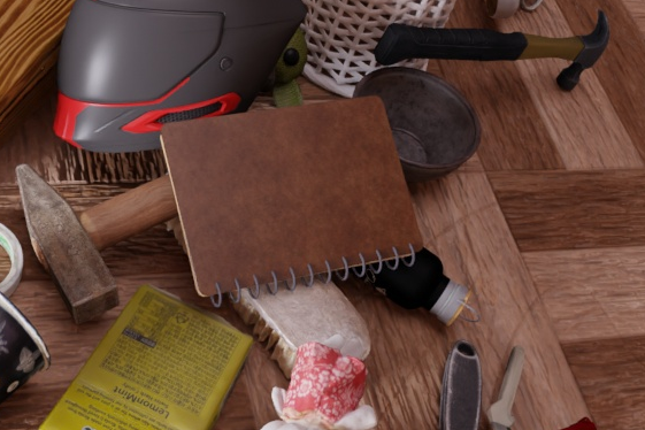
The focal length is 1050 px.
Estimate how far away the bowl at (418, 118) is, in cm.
114.8
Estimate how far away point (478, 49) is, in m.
1.187
